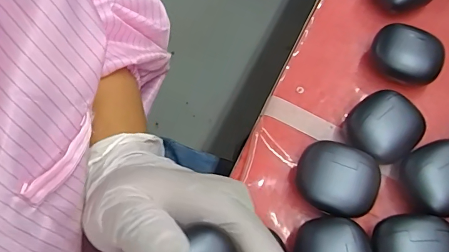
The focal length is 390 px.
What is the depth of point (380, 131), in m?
0.282
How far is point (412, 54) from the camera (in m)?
0.314
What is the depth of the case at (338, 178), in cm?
27.8
